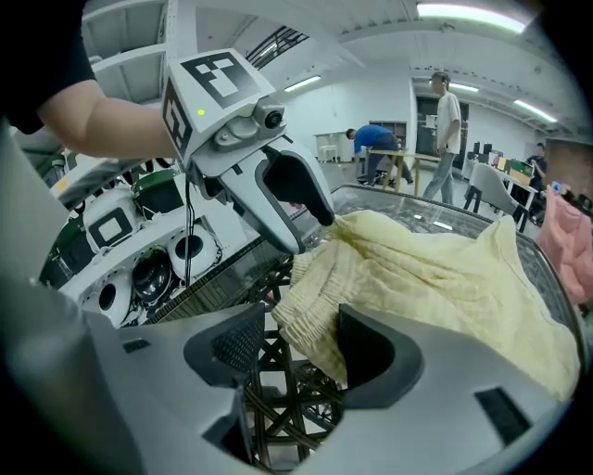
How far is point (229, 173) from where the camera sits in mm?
99

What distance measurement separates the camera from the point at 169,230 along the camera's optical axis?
556 millimetres

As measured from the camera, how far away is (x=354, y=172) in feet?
9.219

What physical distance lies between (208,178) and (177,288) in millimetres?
969

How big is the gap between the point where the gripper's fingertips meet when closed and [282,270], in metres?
0.074

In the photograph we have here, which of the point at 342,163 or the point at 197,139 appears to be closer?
the point at 197,139

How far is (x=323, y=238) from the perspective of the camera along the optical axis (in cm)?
22.2

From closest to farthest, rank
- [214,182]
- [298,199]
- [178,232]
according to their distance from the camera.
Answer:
[214,182] → [298,199] → [178,232]

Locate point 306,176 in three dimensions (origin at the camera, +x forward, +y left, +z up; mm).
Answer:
(143, -9, 64)

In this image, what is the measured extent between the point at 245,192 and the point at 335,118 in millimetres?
4402

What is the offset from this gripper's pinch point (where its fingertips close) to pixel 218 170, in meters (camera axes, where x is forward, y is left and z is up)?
(-0.014, 0.054, 0.104)

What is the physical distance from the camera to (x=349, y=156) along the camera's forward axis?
3093 millimetres

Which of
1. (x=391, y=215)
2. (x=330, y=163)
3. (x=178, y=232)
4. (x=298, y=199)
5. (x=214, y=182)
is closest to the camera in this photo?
(x=214, y=182)

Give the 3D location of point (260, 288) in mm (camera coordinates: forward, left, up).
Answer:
(158, 44, -62)

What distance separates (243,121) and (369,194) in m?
0.335

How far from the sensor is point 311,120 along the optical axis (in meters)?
3.427

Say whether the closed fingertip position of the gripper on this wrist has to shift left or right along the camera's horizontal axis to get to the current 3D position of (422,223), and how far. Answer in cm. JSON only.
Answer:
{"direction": "right", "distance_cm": 25.2}

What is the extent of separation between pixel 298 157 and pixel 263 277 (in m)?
0.147

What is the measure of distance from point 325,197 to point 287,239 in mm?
67

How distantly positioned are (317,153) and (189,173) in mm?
4580

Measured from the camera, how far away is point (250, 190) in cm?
10.5

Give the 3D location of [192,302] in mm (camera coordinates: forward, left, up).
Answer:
(138, 130, -81)

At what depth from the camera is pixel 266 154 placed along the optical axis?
5.09 inches

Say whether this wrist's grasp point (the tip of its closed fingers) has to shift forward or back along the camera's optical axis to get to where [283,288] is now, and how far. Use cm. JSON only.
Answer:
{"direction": "forward", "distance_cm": 5.1}

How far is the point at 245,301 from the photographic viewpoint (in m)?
0.147

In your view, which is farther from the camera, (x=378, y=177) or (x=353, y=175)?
(x=353, y=175)

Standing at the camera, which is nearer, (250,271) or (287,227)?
(287,227)
